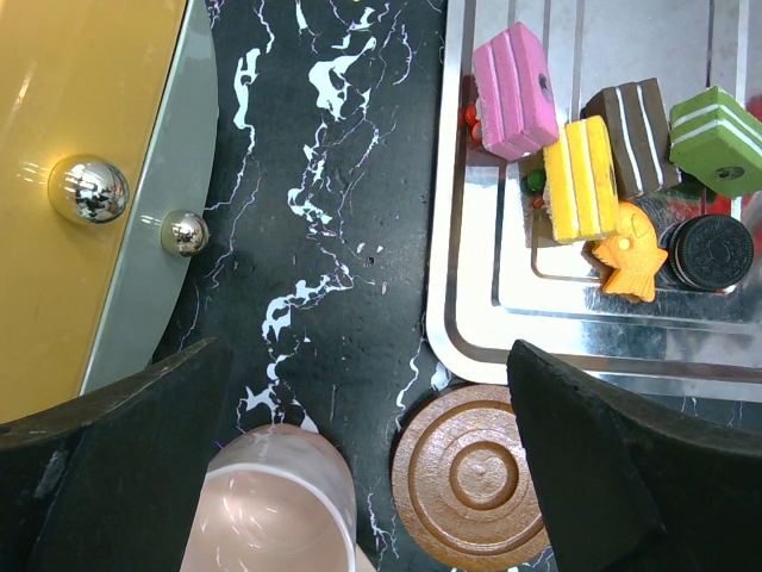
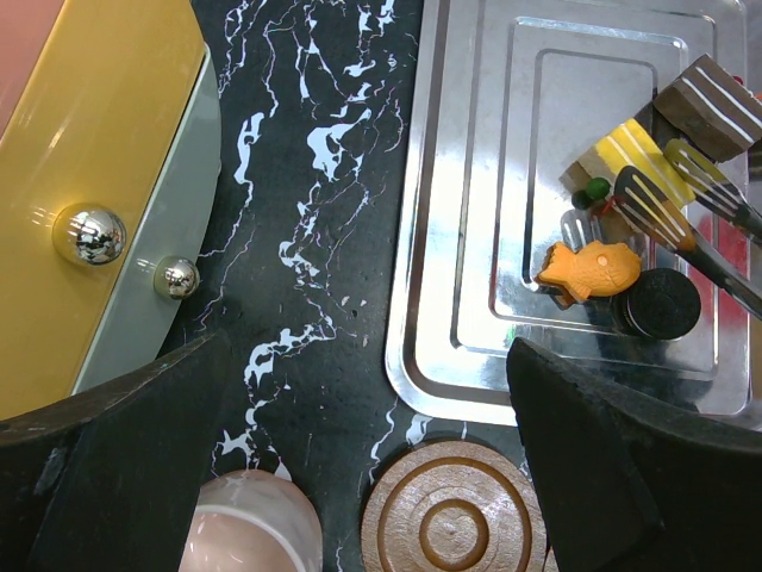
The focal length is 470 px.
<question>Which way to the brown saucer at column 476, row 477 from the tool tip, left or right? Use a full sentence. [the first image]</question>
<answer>To grasp the brown saucer at column 476, row 477, the jaws have to slide right.</answer>
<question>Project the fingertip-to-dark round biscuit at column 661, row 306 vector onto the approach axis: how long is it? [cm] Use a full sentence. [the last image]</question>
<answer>Projected onto the approach axis, the distance from the fingertips to the dark round biscuit at column 661, row 306 comes to 9.9 centimeters.</answer>
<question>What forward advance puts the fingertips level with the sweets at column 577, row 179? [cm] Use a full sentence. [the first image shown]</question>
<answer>The approach depth from the fingertips to the sweets at column 577, row 179 is about 12.9 centimeters.</answer>
